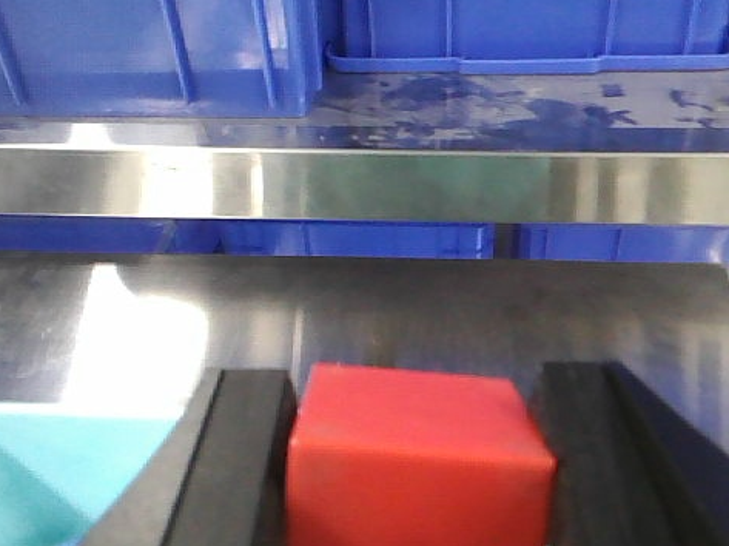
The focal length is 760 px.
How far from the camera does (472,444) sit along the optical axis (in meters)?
0.100

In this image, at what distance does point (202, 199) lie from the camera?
1.849ft

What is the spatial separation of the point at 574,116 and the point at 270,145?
22.7cm

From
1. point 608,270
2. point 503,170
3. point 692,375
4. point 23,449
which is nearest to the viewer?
point 23,449

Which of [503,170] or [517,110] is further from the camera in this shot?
[517,110]

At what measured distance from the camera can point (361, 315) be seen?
0.548m

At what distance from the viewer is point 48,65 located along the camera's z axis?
1.937 ft

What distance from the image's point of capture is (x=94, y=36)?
0.570m

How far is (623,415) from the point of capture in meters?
0.097

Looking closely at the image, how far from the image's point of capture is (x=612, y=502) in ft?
0.276

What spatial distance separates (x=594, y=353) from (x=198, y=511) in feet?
1.483

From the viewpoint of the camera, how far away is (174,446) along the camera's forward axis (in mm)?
97

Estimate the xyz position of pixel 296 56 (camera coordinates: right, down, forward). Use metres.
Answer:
(-0.051, -0.163, 0.564)

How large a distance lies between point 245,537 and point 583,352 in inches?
17.85

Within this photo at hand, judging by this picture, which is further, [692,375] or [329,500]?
[692,375]

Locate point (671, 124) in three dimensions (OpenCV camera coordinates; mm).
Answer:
(226, -110, 544)

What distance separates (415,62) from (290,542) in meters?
0.601

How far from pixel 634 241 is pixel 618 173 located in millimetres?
552

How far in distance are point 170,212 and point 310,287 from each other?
0.388 ft

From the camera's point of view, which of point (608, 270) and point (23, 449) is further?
point (608, 270)

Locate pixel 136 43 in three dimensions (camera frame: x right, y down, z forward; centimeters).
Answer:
(-17.0, -17.2, 57.1)

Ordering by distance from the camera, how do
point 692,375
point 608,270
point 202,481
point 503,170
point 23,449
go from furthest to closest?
point 608,270
point 503,170
point 692,375
point 23,449
point 202,481

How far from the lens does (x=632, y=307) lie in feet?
1.746
